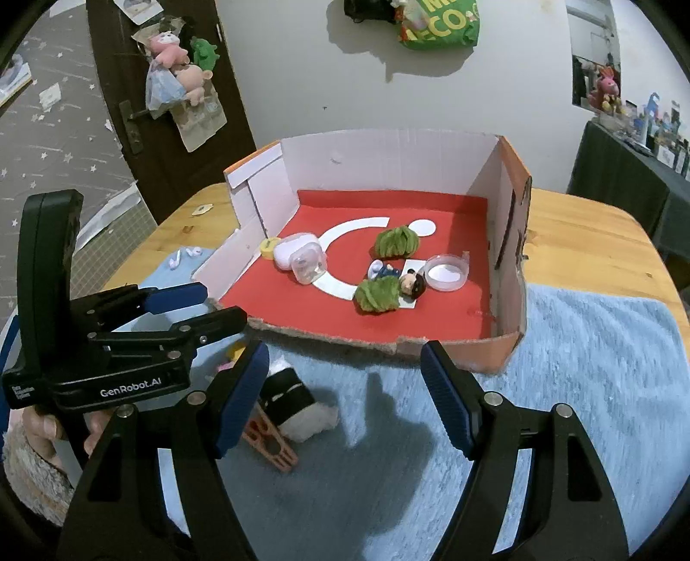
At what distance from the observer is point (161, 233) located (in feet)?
1.54

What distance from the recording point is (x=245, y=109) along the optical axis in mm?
1314

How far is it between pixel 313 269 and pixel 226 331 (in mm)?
115

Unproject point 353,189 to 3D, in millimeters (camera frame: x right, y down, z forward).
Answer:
(14, -112, 335)

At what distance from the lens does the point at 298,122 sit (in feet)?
4.23

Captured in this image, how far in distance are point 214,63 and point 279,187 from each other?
1222 mm

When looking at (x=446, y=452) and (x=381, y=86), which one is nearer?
(x=446, y=452)

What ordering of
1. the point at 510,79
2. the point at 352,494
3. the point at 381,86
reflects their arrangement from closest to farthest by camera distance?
the point at 352,494, the point at 510,79, the point at 381,86

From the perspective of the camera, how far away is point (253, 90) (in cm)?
120.4

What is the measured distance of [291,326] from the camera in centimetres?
22.3

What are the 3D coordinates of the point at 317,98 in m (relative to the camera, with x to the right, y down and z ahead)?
(-0.132, -0.910, 1.149)

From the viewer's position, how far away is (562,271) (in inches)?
8.44

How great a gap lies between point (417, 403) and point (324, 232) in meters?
0.23

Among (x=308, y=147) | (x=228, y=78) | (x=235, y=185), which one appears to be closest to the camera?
(x=235, y=185)

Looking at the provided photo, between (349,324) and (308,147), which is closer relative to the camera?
(349,324)

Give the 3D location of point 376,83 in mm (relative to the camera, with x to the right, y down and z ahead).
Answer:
(155, -890, 996)

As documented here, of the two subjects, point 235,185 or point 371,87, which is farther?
point 371,87

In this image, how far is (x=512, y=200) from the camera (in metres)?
0.18

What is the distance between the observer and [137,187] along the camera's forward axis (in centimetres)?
83.4

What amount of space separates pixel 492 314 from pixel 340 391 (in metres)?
0.13

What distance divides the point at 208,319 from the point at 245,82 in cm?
160.8

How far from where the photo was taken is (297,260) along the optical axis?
244 mm

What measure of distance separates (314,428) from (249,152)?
1.66 m
